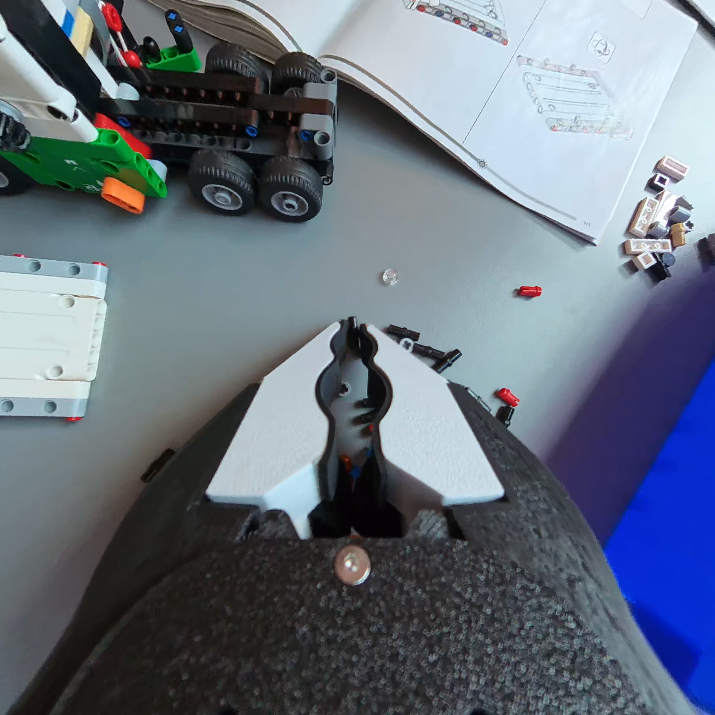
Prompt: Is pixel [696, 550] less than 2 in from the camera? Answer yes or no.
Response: No.

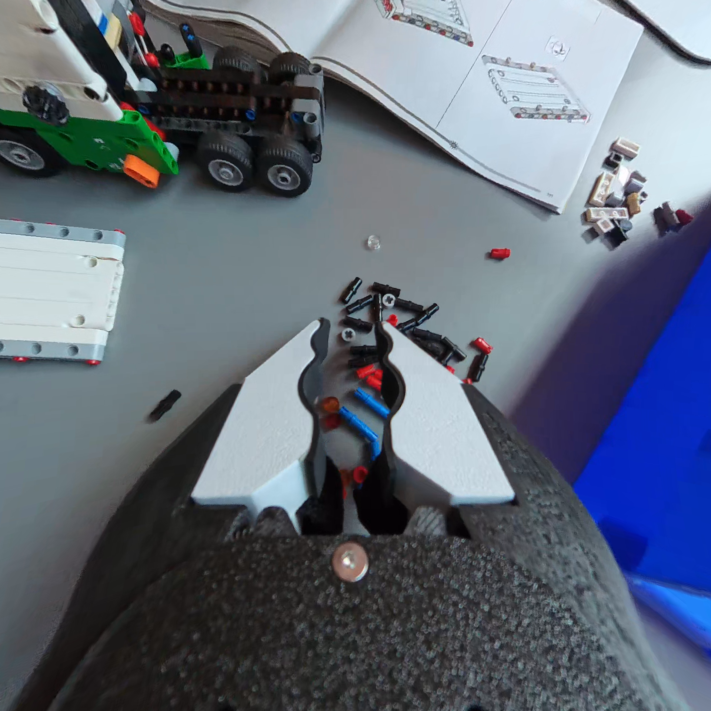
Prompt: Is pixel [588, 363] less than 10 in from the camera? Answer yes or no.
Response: Yes.

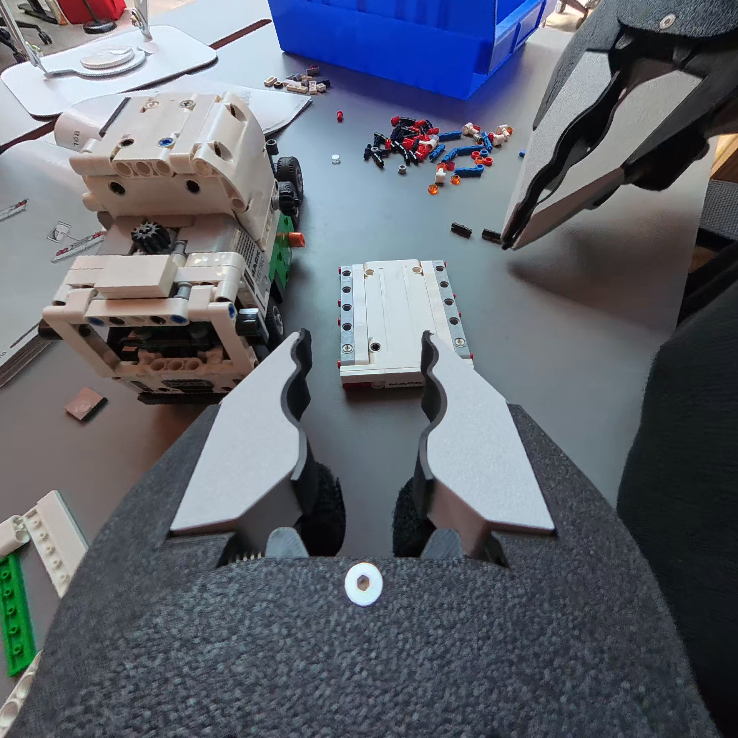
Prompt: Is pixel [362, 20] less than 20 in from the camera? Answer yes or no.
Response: Yes.

